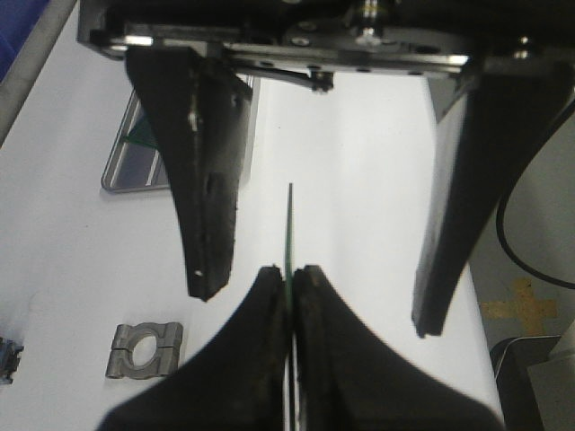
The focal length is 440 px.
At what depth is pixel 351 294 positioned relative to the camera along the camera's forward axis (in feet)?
1.084

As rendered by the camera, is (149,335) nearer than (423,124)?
Yes

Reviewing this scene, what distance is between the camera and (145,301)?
364 mm

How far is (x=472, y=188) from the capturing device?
0.109 m

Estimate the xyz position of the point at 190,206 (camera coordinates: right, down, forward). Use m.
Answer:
(-0.029, 0.003, 0.129)

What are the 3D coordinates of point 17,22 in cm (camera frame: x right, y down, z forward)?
(-35.2, -22.4, 57.6)

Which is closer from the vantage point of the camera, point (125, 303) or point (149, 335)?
point (149, 335)

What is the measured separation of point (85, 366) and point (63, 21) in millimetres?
526

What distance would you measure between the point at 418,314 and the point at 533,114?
0.060m

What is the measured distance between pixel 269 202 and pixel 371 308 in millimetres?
132

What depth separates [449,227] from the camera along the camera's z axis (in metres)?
0.112

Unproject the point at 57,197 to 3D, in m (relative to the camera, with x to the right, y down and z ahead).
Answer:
(-0.235, 0.001, 0.453)

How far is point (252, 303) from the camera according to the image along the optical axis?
0.329 ft

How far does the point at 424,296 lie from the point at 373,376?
5.7 cm

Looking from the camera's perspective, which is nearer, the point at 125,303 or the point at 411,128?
the point at 125,303

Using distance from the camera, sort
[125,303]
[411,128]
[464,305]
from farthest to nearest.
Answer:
[411,128] → [125,303] → [464,305]

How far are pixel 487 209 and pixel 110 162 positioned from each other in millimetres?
413

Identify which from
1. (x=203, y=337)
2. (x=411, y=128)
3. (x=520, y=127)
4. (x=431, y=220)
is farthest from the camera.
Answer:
(x=411, y=128)

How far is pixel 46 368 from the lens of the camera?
34.7cm

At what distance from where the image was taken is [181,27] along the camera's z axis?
0.369ft

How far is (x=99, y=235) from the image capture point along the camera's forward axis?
0.413 meters

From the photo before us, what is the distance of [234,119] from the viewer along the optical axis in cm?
14.0
